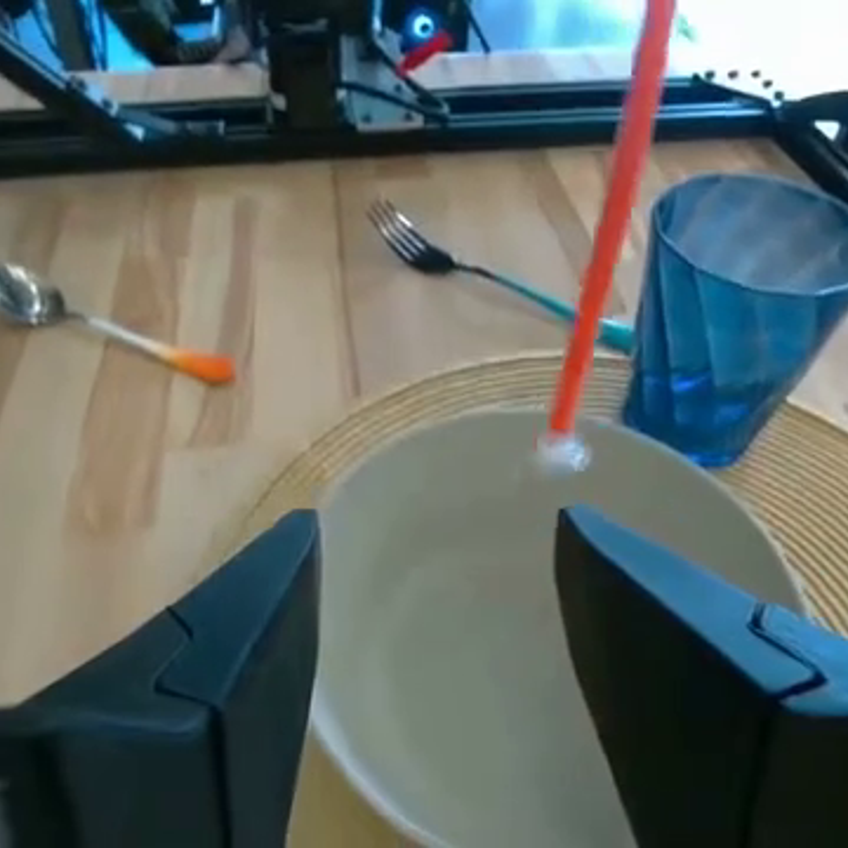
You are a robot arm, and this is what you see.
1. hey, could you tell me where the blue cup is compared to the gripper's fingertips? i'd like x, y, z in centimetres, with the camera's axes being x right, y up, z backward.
(12.7, 6.2, -18.3)
